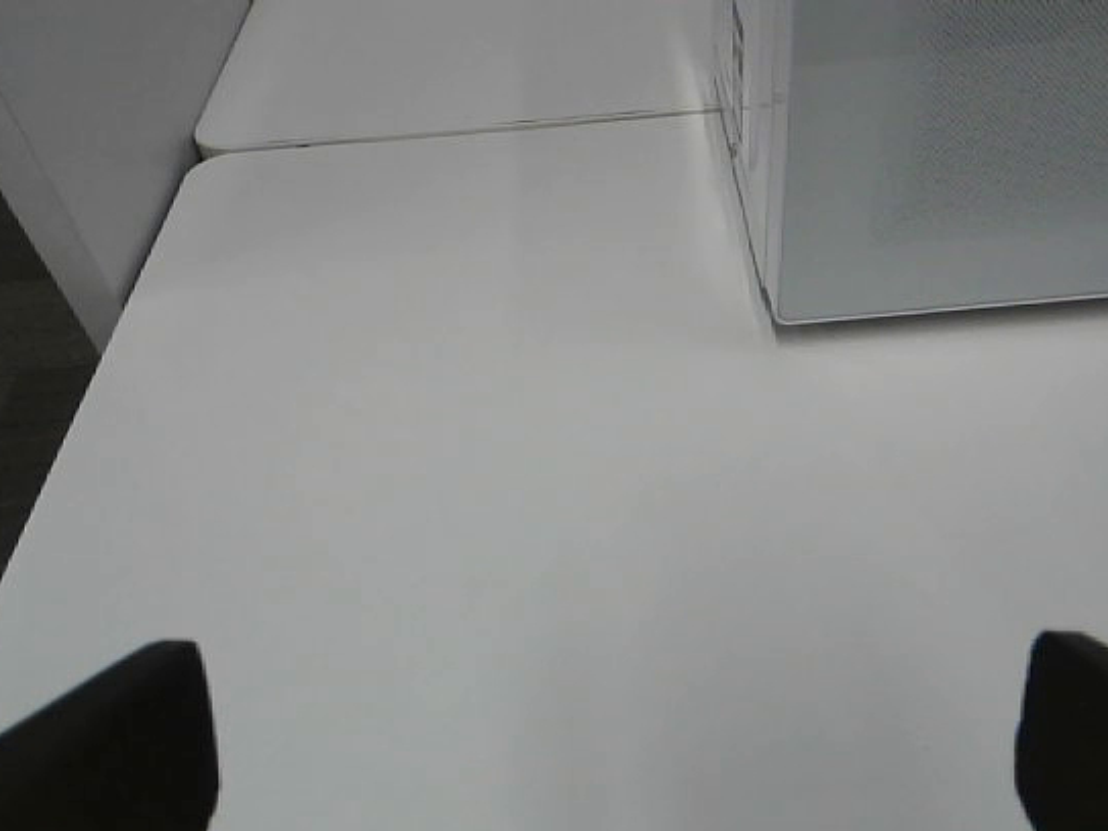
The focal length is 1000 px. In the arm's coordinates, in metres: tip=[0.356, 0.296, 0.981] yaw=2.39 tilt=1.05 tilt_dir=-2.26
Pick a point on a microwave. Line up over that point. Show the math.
Microwave: at (941, 154)
Going straight down, the gripper lands: below the image
Gap right in the image ≈ 0.129 m
Gap up in the image ≈ 0.331 m
Image right, in the arm's axes = (cos(yaw), sin(yaw)) = (cos(2.39), sin(2.39)) = (-0.731, 0.683)
Image up, in the arm's axes = (-sin(yaw), cos(yaw)) = (-0.683, -0.731)
Move = gap right × image right + gap up × image up = 0.129 × (-0.731, 0.683) + 0.331 × (-0.683, -0.731) = (-0.320, -0.154) m
Goal = tip + move = (0.356, 0.296) + (-0.320, -0.154) = (0.036, 0.142) m
Distance to move = √((-0.320)² + (-0.154)²) = 0.355 m
Lined up already (within 0.02 m)? 0.355 ≥ 0.02, so no
